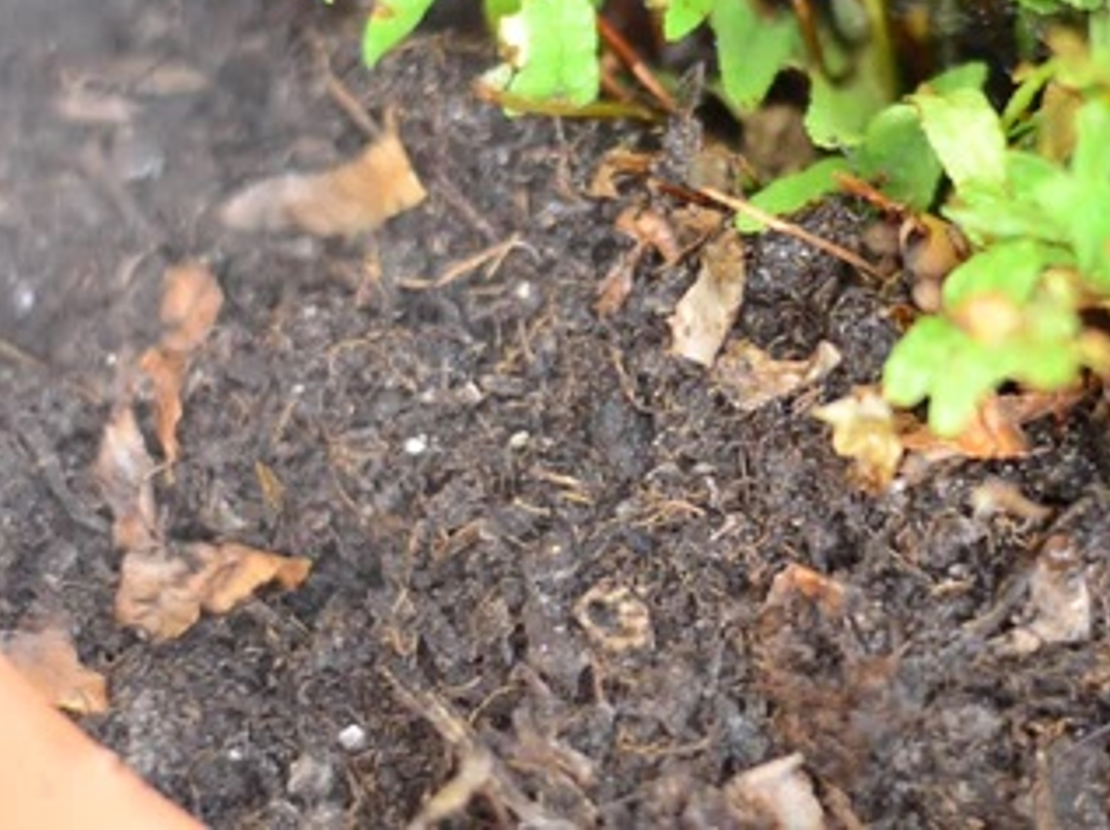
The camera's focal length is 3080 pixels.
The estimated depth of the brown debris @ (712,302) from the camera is 46.0 cm.
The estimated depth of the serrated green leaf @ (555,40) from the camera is 43.5 cm.
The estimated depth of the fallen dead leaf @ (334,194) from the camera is 48.9 cm.
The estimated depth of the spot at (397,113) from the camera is 49.1 cm.
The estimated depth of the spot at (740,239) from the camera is 46.3 cm.
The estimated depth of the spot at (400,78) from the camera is 49.2 cm.
